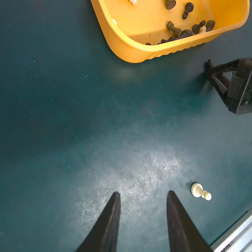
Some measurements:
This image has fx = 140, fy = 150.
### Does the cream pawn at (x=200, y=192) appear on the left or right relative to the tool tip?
right

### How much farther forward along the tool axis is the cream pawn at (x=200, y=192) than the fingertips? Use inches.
~3.8 in

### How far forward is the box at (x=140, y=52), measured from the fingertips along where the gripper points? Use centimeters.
~12.4 cm

